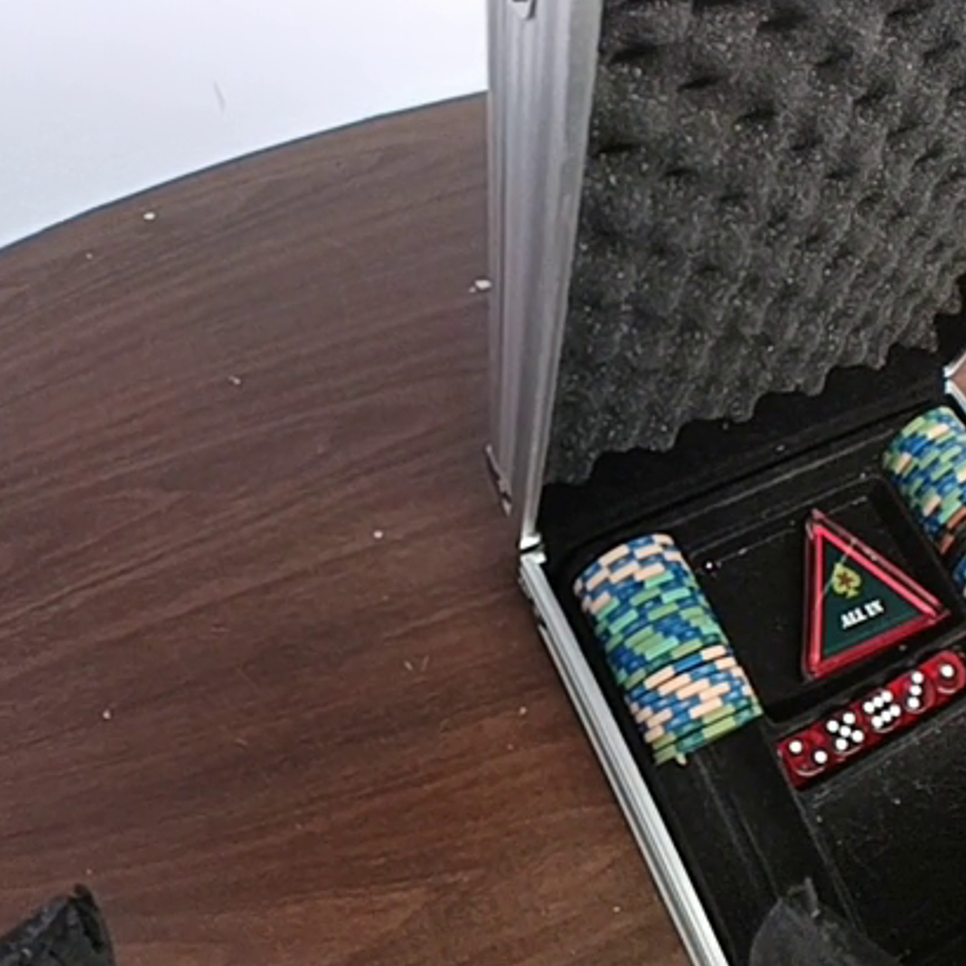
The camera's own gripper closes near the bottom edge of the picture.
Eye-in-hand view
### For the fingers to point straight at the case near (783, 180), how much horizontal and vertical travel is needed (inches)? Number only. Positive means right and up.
(3.1, 3.8)

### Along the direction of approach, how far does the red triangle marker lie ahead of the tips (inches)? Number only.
6.7

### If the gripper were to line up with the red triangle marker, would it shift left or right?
right

